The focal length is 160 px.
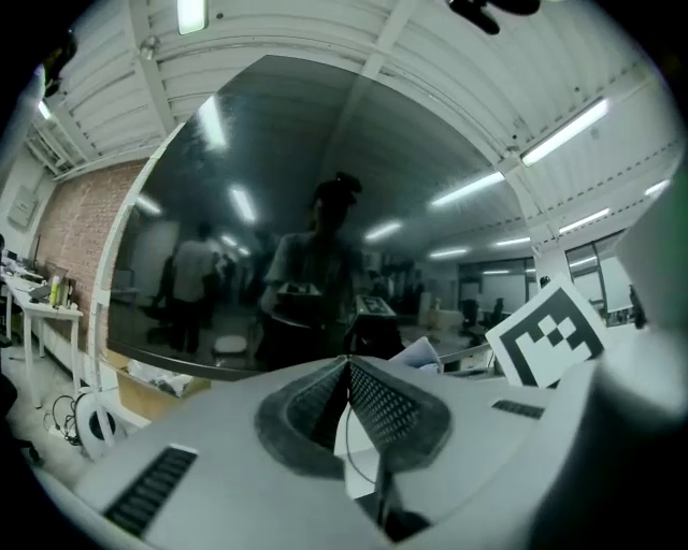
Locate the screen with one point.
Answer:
(323,215)

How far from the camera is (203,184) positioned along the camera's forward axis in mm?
180

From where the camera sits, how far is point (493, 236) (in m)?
0.35
